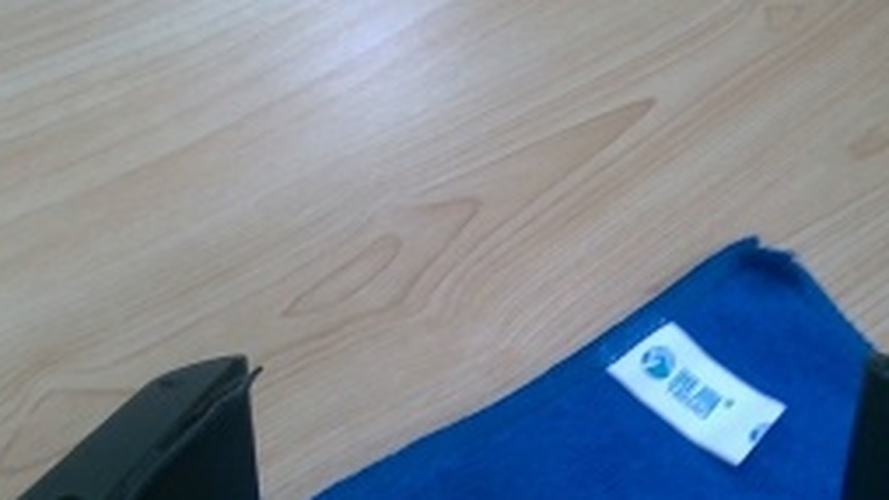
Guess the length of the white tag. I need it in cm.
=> Roughly 3.4 cm.
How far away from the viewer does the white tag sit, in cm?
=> Its depth is about 17.4 cm.
